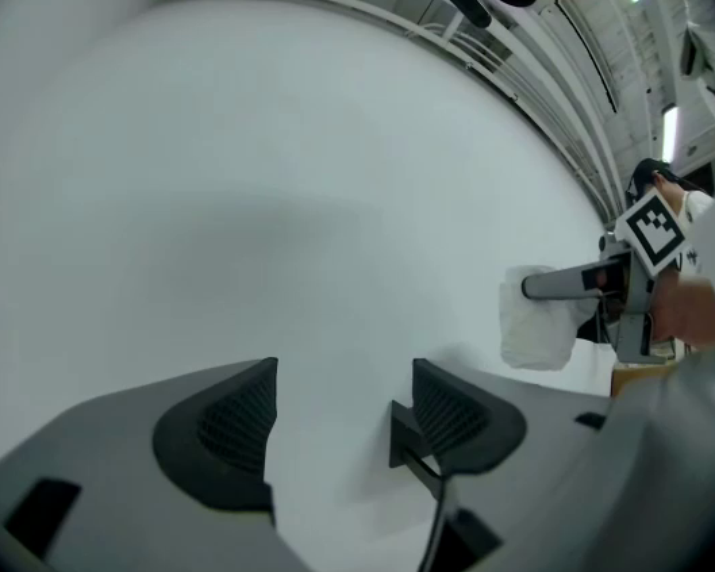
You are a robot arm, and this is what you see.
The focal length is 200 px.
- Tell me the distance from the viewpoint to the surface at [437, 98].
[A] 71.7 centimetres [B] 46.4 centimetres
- B
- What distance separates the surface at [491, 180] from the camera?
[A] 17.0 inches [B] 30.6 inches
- A
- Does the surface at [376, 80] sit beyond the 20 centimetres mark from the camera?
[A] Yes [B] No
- A
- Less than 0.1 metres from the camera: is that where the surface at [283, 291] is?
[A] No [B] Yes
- A
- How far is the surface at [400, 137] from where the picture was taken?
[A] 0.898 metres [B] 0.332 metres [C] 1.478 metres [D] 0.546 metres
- B
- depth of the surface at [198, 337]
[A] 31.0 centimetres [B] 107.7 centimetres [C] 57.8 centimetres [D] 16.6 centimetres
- D
